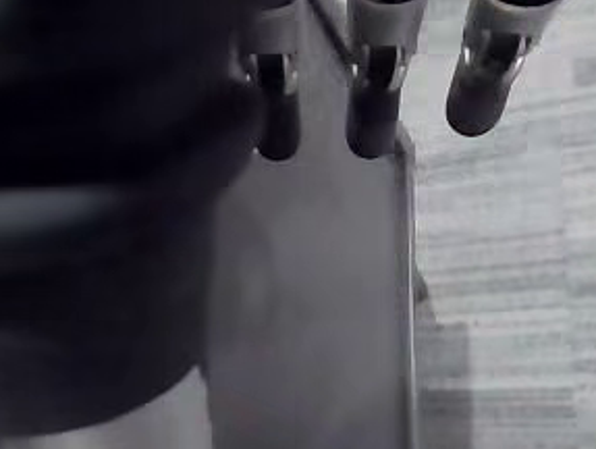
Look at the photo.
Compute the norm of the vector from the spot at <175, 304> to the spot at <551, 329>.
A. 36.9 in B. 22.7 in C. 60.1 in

B.

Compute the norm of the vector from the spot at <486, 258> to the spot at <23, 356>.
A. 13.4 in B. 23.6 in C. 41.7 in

B.

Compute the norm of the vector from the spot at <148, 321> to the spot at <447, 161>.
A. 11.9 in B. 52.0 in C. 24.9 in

C.

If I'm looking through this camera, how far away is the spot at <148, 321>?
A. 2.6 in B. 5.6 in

A.

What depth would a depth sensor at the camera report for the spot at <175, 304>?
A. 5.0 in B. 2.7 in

B.

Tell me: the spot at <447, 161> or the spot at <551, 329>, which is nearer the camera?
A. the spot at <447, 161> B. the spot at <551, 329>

B.

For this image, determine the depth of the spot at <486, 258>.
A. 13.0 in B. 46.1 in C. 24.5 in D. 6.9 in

C.

